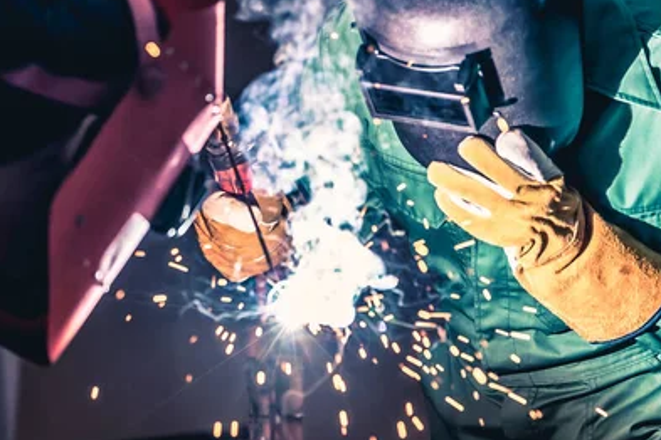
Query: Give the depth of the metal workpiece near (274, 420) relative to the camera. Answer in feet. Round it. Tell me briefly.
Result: Estimated at 5 feet.
